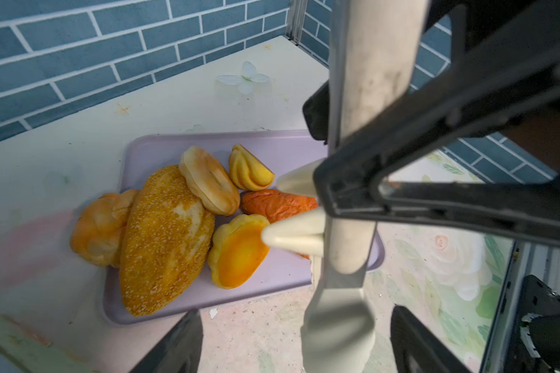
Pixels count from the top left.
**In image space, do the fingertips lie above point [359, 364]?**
Yes.

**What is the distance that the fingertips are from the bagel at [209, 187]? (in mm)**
My estimate: 236 millimetres.

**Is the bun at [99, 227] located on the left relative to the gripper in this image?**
Yes.

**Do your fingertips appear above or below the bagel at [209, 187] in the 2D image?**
The fingertips appear below the bagel at [209, 187] in the 2D image.

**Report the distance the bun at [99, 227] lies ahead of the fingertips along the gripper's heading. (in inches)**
Looks like 6.2 inches.

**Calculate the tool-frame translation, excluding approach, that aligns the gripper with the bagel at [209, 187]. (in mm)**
Move the gripper 105 millimetres to the left and 55 millimetres down.

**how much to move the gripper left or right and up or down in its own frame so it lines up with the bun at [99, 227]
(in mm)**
To center the bun at [99, 227] on the tool axis, the gripper moves 216 millimetres to the left and 77 millimetres down.

